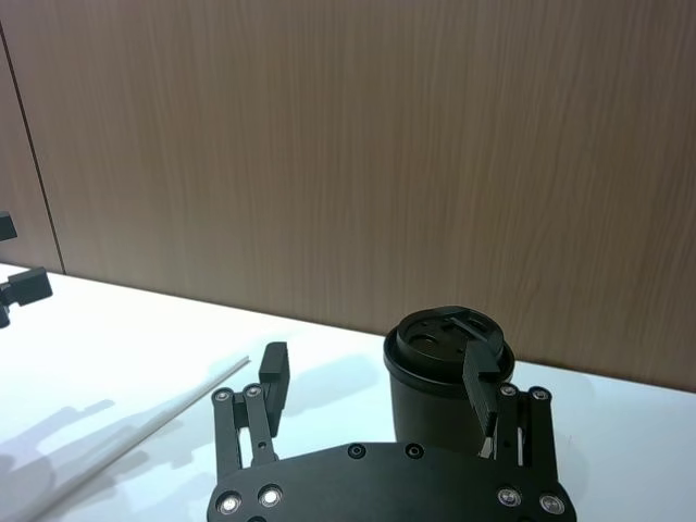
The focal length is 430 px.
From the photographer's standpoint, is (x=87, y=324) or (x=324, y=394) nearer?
(x=324, y=394)

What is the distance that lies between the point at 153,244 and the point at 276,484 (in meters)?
0.514

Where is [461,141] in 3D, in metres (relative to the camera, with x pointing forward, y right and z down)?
(0.392, 0.103, -0.110)

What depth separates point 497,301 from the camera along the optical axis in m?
0.438

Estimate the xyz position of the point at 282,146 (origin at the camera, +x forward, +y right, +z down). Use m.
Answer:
(0.449, -0.071, -0.121)

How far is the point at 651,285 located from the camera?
0.385 meters

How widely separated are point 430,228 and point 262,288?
0.221m

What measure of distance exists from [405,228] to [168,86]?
0.303m

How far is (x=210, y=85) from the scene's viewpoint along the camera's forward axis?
0.449m

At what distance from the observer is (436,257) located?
44.1 cm

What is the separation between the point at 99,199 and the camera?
1.829ft

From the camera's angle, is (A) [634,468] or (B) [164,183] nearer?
(A) [634,468]

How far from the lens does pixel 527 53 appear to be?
0.350 metres

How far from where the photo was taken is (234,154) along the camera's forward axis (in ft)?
1.545

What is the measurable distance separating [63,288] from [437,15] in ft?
1.916

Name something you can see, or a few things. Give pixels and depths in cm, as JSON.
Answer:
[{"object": "cup", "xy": [440, 371], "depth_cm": 26.3}]

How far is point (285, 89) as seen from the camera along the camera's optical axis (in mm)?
426

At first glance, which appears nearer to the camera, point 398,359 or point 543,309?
point 398,359
